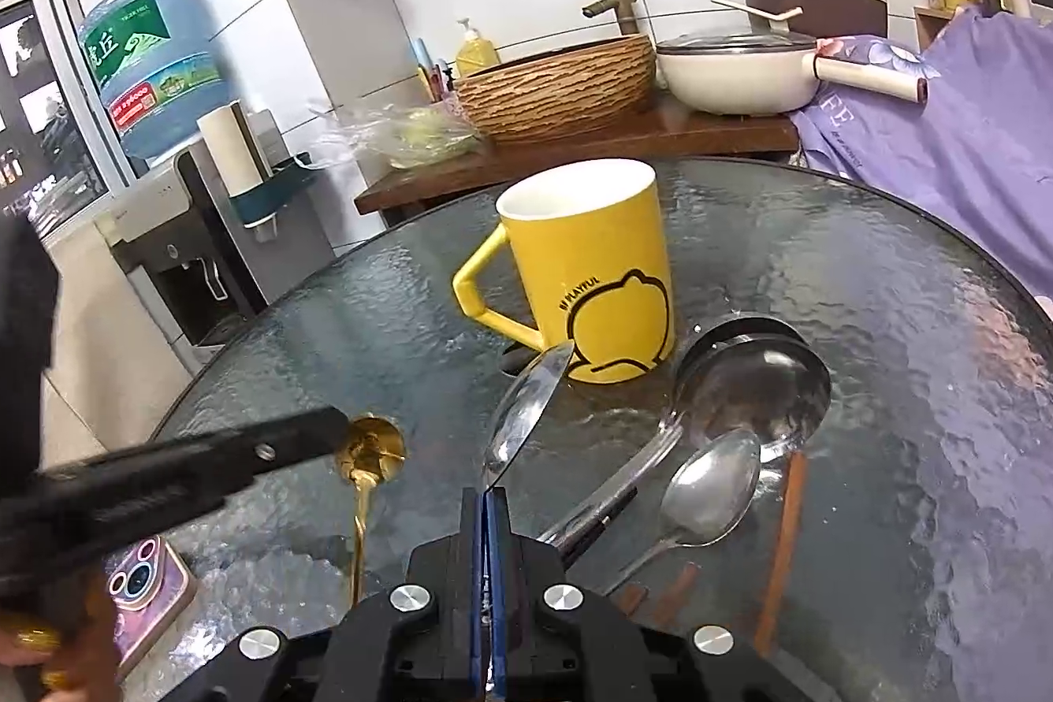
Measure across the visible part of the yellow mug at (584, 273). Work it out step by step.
Actual span: about 11.7 cm
Edges: (455, 294), (667, 261)
Span in pixels = sqrt((667 - 455)^2 + (294 - 261)^2) = 215 px
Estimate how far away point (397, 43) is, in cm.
99.1
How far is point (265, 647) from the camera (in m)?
0.061
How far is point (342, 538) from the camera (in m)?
0.245
